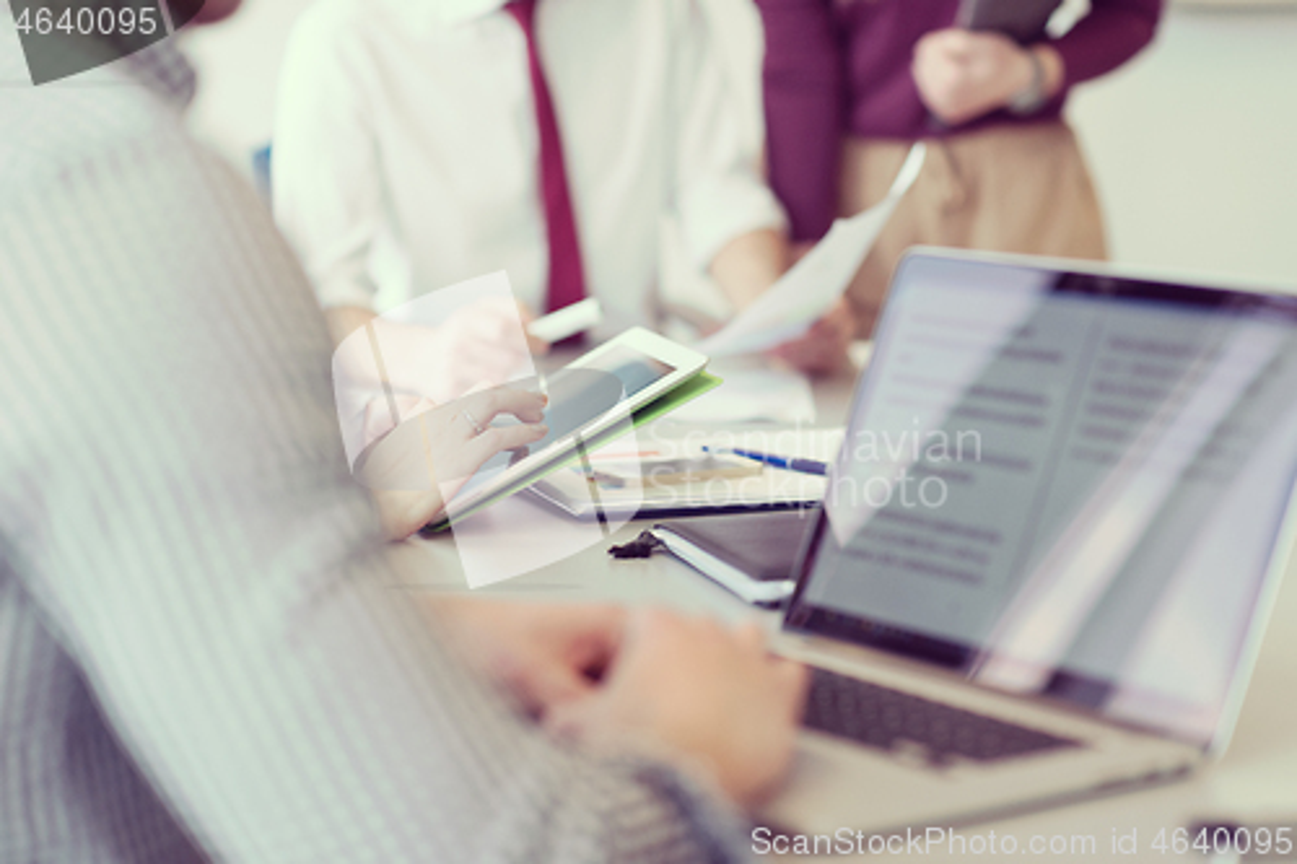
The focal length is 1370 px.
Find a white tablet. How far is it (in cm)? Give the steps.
Pixel: (584, 408)
Endpoints: (431, 525), (675, 343)
Apparent size = √((675 - 431)² + (525 - 343)²) = 304 px
Actual size ≈ 22.3 cm
Distance = focal length · actual size / apparent size = 1370 · 22.3 / 304 = 100.5 cm
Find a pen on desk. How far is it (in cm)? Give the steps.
Pixel: (774, 460)
Endpoints: (704, 447), (826, 470)
Apparent size = √((826 - 704)² + (470 - 447)²) = 124 px
Actual size ≈ 10.2 cm
Distance = focal length · actual size / apparent size = 1370 · 10.2 / 124 = 112.7 cm
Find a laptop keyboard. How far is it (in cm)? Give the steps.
Pixel: (916, 725)
Endpoints: (808, 701), (1077, 745)
Apparent size = √((1077 - 808)² + (745 - 701)²) = 273 px
Actual size ≈ 14.7 cm
Distance = focal length · actual size / apparent size = 1370 · 14.7 / 273 = 73.8 cm
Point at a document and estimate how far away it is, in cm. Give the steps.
Pixel: (813, 278)
Endpoints: (709, 356), (924, 156)
Apparent size = √((924 - 709)² + (356 - 156)²) = 294 px
Actual size ≈ 27.6 cm
Distance = focal length · actual size / apparent size = 1370 · 27.6 / 294 = 128.6 cm
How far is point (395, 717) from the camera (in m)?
0.61
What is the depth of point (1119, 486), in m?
0.77
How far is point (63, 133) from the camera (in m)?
0.62
